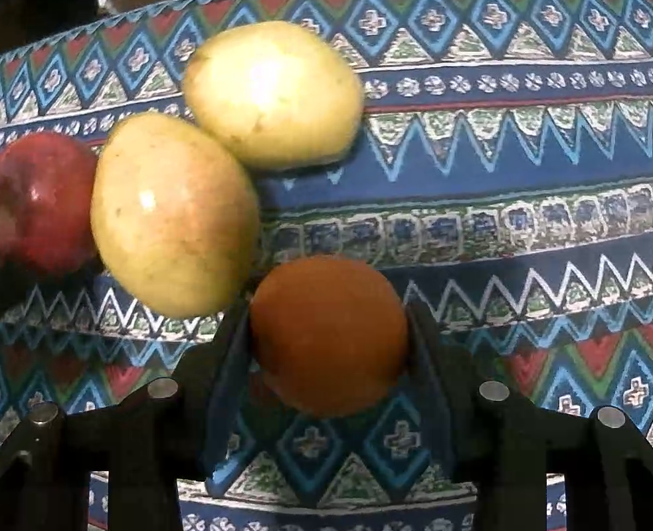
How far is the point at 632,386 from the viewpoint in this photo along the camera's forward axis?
0.14m

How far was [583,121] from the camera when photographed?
174 mm

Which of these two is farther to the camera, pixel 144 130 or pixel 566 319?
pixel 566 319

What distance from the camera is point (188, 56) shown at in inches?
8.04

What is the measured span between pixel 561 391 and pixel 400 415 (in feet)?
0.23

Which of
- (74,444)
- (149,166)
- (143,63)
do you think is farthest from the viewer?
(143,63)

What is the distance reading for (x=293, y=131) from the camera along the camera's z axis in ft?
0.48

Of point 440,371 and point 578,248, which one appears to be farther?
point 578,248

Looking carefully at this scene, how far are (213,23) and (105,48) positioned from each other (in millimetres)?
78

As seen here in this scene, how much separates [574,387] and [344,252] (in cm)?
11.8

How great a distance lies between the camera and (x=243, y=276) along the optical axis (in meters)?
0.15

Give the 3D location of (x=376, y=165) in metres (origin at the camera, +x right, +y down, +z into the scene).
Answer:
(0.024, -0.046, 0.186)

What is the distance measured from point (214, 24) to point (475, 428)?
0.23 m

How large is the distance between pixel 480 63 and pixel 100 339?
0.787 ft

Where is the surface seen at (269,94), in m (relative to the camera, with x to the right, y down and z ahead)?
(-0.021, -0.062, 0.140)

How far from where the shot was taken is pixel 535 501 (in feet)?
0.16

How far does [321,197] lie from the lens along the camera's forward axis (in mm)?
186

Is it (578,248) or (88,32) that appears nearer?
(578,248)

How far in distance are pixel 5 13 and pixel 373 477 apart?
689mm

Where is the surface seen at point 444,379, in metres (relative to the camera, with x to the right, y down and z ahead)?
(0.024, 0.024, 0.082)

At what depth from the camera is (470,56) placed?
7.38 inches

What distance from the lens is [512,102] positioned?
7.20 inches

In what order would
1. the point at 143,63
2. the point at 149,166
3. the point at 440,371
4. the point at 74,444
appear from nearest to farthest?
1. the point at 74,444
2. the point at 440,371
3. the point at 149,166
4. the point at 143,63
